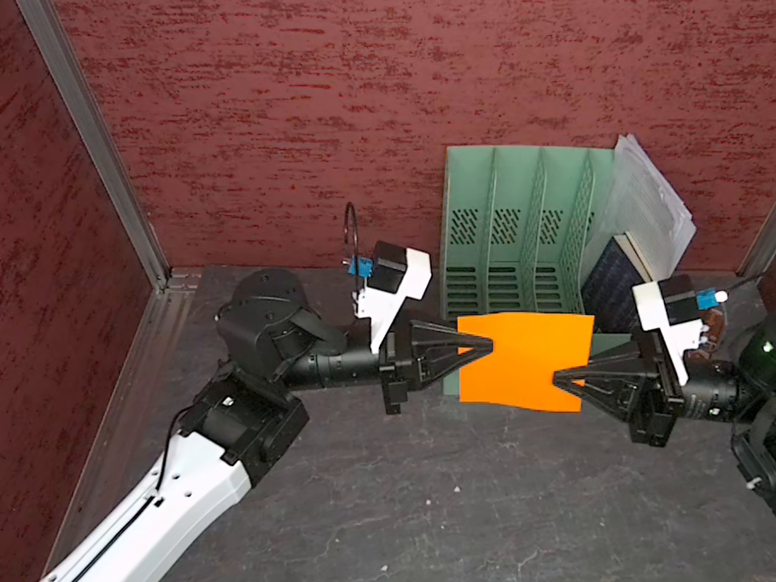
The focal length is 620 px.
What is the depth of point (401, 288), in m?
0.500
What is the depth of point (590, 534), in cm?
90.3
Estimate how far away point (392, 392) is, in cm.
53.0
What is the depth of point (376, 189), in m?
1.124
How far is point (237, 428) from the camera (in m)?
0.503
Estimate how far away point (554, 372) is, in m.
0.578
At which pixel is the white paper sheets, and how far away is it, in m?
(636, 201), 1.008 m
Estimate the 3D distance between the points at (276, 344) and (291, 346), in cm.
1.5
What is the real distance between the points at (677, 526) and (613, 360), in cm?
48.4
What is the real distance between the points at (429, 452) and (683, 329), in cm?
55.4
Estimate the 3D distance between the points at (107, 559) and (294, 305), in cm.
22.1
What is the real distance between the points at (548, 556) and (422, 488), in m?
0.208
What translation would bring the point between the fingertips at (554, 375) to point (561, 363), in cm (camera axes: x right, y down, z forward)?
0.5, -1.2, -0.8
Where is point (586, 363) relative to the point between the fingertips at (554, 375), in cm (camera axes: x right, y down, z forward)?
2.6, -1.3, -1.2
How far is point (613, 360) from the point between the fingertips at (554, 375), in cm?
5.5
